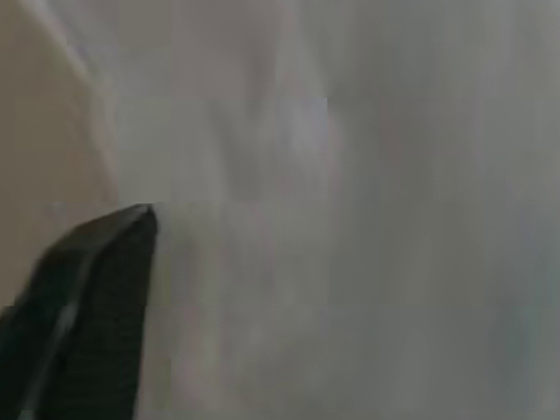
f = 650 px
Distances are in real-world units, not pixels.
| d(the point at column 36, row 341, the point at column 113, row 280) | 1.5 centimeters |
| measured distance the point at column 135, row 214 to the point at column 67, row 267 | 2.2 centimeters |
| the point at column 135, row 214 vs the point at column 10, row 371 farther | the point at column 135, row 214 |
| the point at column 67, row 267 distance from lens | 7.7 centimeters |
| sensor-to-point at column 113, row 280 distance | 8.2 centimeters |
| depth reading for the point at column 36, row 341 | 6.9 centimeters |
